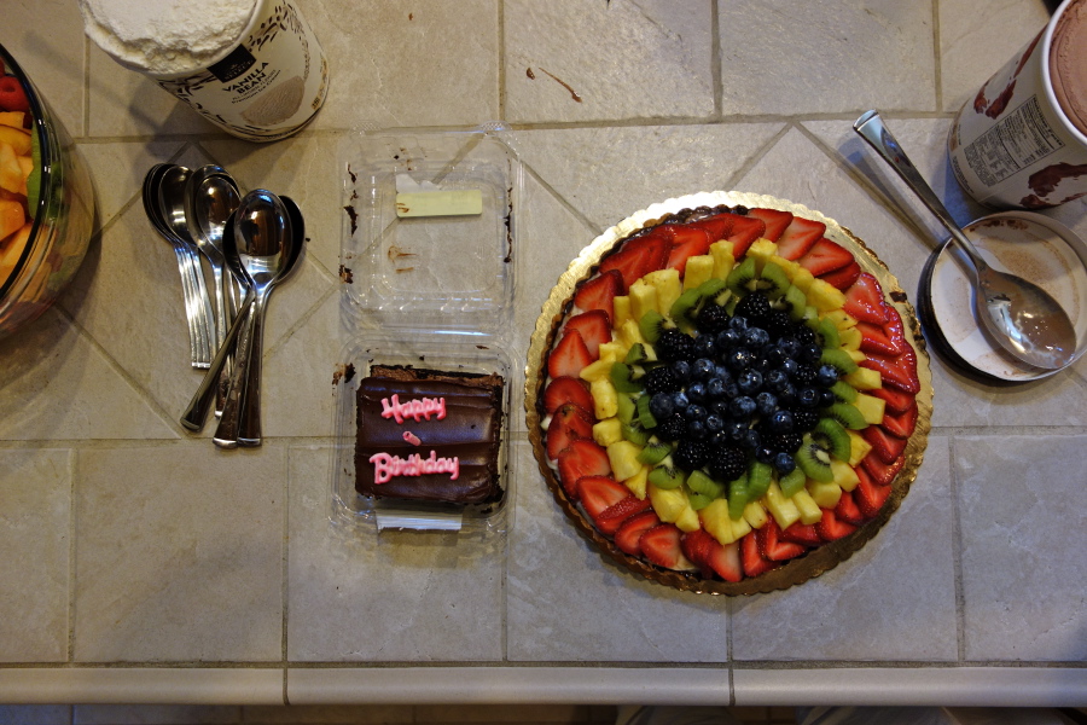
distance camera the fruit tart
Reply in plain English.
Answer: 46.1 cm or so.
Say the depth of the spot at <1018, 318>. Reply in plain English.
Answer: Estimated at 50.8 cm.
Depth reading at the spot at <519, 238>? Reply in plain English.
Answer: Around 55.5 cm.
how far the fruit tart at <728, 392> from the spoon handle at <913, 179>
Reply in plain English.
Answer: Approximately 20.9 cm.
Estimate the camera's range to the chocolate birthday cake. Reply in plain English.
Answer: The depth is 50.6 cm.
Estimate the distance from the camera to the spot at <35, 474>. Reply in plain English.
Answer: Its depth is about 56.6 cm.
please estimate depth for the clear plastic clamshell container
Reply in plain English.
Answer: Approximately 54.9 cm.
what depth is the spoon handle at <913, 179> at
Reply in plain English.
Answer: It's roughly 51.8 cm from the lens.
